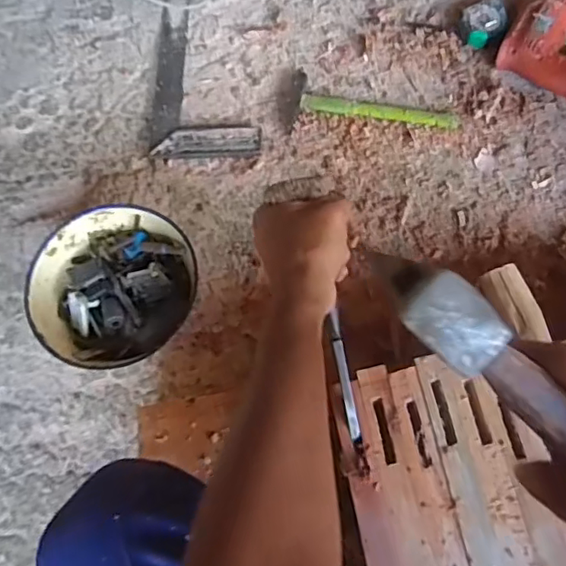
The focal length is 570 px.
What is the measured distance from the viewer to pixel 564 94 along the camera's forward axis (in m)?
0.714

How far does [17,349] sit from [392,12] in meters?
0.688

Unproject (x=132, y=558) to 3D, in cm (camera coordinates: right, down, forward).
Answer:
(-9.1, 16.8, 38.4)

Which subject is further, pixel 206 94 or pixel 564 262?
pixel 206 94

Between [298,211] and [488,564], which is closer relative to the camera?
[298,211]

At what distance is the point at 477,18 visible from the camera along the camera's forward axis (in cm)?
75.9

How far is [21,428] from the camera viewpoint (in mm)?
703

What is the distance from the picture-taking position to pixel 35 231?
776mm

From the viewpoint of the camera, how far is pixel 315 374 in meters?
0.400

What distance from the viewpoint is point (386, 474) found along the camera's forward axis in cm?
52.5

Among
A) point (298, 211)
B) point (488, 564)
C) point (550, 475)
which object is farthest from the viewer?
point (488, 564)

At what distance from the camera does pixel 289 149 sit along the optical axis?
0.776 meters

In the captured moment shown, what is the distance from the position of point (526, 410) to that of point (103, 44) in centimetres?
82.2

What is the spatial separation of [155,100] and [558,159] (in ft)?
1.866

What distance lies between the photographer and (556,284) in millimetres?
688

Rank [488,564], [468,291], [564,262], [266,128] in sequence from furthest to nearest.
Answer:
[266,128] > [564,262] > [488,564] > [468,291]

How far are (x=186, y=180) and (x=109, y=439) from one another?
333 mm

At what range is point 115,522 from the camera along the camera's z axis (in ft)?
1.302

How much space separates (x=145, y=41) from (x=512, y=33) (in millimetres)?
537

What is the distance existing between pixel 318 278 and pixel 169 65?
532mm

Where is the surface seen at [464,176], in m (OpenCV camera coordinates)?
(0.244, -0.144, 0.737)

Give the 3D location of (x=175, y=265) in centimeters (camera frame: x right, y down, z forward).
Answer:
(-12.6, -2.5, 69.6)

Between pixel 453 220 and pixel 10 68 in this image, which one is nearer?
pixel 453 220
